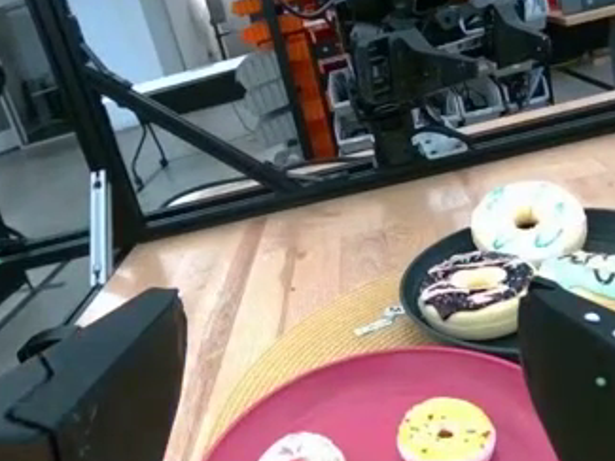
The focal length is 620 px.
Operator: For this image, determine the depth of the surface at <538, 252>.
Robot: 44.2 cm.
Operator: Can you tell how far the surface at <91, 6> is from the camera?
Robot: 463.6 cm.
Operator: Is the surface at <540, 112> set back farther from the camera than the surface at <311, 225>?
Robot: Yep.
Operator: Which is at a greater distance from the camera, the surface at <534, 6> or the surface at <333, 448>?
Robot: The surface at <534, 6>.
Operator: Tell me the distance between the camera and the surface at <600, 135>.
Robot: 71.5 cm.
